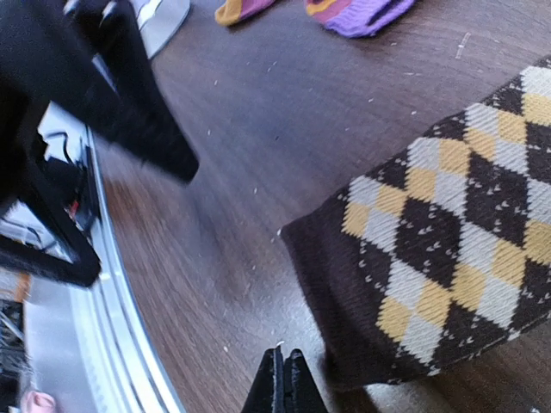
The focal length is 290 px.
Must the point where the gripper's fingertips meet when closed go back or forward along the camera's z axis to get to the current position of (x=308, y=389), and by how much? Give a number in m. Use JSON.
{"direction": "back", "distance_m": 0.027}

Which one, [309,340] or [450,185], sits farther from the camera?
[309,340]

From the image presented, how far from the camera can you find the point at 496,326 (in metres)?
0.066

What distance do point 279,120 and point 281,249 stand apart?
2.78 inches

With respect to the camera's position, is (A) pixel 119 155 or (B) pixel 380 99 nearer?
(B) pixel 380 99

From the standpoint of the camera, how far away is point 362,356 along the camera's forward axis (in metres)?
0.089

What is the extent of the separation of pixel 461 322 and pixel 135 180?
263mm

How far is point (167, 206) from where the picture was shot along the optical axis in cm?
19.7

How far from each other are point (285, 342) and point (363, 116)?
0.345 feet

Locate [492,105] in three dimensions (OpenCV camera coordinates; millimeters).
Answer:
(79, -37, 85)

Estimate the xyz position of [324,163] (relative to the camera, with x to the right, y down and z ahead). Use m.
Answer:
(0.020, -0.019, 0.130)

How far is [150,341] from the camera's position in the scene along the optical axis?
0.560 feet

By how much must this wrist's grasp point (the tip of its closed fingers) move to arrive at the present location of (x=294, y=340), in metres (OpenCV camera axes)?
(0.004, 0.002, 0.021)

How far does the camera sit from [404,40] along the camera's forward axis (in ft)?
0.398

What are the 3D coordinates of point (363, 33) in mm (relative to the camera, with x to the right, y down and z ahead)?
(42, -85, 124)

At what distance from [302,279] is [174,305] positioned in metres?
0.095

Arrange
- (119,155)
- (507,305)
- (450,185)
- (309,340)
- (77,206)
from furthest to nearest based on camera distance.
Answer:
(77,206) > (119,155) > (309,340) > (450,185) > (507,305)

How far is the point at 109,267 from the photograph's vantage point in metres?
0.235

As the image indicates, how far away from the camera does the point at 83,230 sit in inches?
11.46

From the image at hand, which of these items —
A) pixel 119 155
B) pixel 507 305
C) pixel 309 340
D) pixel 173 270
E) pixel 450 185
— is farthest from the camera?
pixel 119 155

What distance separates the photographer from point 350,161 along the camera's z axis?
12.2 centimetres

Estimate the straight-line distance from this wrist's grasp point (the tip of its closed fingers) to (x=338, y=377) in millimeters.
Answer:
23

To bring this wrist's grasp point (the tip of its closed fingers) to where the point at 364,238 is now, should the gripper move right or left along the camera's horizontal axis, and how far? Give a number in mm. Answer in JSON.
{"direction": "right", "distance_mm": 29}

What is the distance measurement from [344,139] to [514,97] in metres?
0.076

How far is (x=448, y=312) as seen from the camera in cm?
7.5

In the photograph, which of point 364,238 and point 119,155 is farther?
point 119,155
